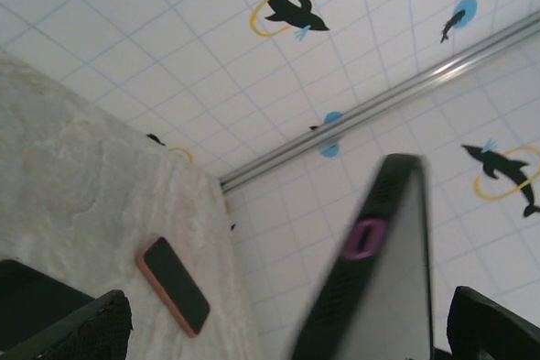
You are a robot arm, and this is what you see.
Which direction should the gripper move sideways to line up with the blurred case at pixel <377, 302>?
Right

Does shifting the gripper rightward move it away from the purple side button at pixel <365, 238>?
No

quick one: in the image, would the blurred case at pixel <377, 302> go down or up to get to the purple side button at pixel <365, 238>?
Up

